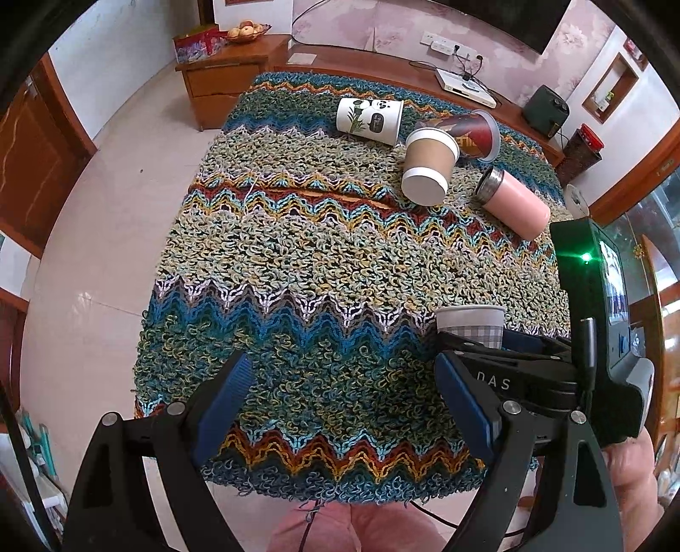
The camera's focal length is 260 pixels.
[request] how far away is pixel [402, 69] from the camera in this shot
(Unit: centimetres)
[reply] approx. 102.5 cm
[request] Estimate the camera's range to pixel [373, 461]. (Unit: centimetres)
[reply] approx. 21.0 cm
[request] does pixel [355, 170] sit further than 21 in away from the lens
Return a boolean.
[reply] false
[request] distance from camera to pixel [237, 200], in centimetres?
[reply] approx. 28.4 cm
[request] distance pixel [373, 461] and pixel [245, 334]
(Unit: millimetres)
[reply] approx. 177 mm
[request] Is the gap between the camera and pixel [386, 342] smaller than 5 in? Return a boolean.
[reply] false
